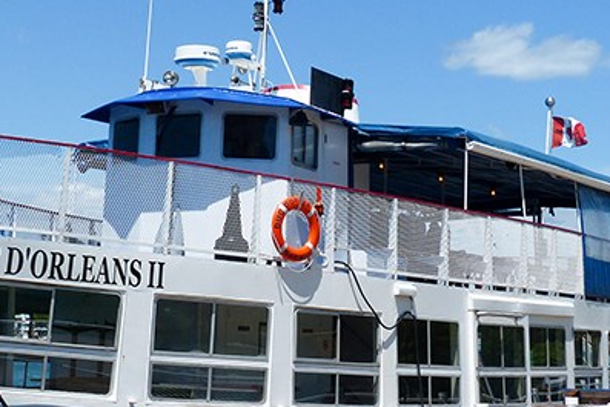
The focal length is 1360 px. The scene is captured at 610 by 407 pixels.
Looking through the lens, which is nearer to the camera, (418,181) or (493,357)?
(493,357)

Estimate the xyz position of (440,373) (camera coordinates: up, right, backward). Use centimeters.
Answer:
(-236, 187, -1879)

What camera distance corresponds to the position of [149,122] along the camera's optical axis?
18586 millimetres

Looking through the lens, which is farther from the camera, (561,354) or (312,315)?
(561,354)

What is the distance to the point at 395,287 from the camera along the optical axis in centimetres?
1793

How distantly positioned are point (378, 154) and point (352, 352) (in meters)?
4.54

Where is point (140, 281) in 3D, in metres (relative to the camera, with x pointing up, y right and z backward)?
(-0.87, -1.84, -15.16)

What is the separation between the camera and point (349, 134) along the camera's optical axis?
20239 millimetres

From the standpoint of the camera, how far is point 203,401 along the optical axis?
50.9 feet

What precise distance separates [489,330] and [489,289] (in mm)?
629

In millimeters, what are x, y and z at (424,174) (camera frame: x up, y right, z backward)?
(500, 2062, -23561)

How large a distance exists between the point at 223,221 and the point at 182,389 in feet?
7.00

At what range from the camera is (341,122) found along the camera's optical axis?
1963cm

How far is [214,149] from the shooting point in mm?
18273

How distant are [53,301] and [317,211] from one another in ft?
12.5

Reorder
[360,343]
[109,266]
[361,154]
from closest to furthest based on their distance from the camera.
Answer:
[109,266] < [360,343] < [361,154]

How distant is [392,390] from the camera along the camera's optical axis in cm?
1780

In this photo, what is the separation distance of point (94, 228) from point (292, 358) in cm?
300

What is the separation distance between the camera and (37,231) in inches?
572

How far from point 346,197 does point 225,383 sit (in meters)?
3.15

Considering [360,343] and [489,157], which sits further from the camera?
[489,157]

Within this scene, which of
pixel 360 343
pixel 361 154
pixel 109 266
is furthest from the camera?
pixel 361 154

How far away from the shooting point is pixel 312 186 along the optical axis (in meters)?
17.3
